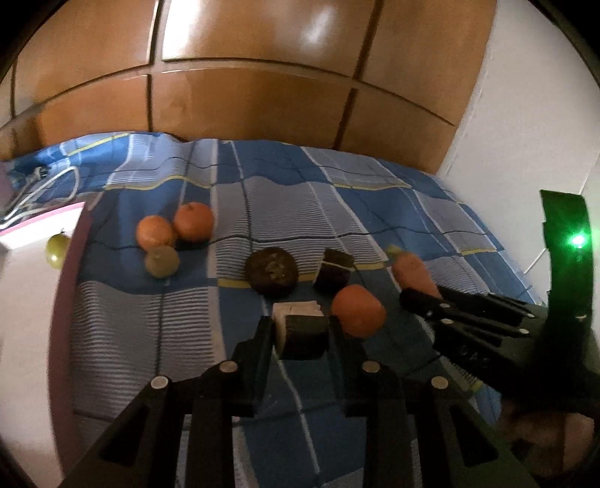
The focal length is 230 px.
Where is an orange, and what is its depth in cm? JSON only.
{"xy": [194, 219], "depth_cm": 18.5}
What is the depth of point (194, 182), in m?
0.26
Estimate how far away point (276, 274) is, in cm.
17.0
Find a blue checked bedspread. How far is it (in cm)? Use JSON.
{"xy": [303, 200], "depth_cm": 27.9}
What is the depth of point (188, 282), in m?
0.17
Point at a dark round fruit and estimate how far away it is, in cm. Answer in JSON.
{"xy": [272, 270], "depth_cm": 17.1}
